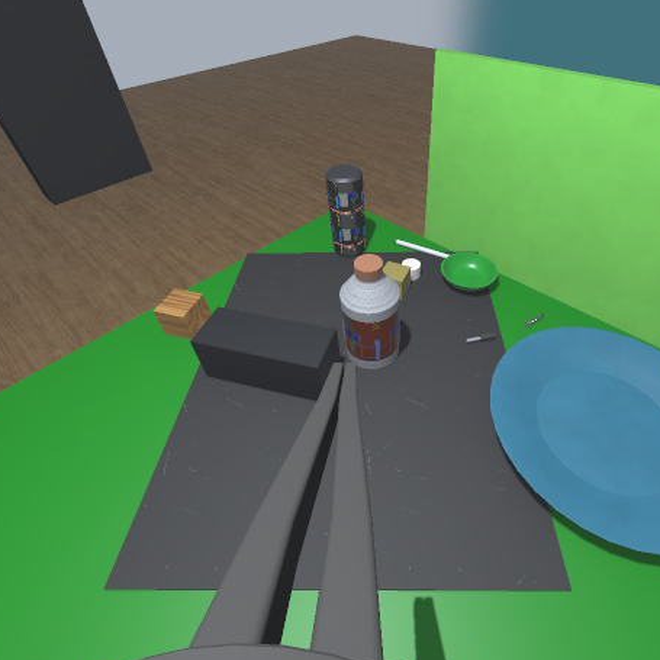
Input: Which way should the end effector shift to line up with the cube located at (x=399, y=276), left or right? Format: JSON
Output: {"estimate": "right"}
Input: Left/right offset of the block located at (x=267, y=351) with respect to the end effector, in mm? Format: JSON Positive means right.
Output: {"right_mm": -104}
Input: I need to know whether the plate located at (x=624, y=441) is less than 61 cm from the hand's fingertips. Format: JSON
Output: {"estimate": true}
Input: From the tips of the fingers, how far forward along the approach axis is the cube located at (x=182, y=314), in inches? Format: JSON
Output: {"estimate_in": 12.8}
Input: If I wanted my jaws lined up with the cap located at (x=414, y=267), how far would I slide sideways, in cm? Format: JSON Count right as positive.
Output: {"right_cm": 6.2}
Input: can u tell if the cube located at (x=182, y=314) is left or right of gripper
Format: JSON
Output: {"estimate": "left"}
